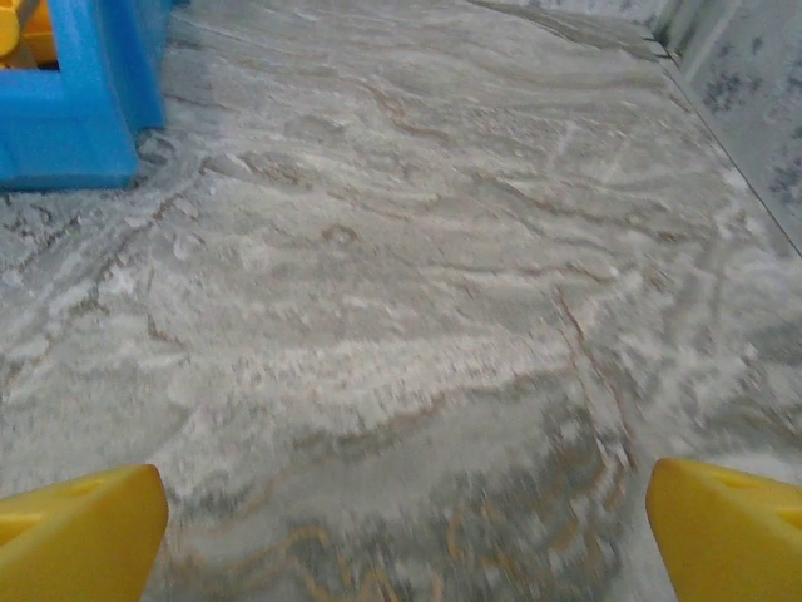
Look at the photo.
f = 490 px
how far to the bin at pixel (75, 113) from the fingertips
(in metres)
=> 0.164 metres
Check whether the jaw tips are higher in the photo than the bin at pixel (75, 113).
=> no
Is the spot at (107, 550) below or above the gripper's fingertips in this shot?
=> below
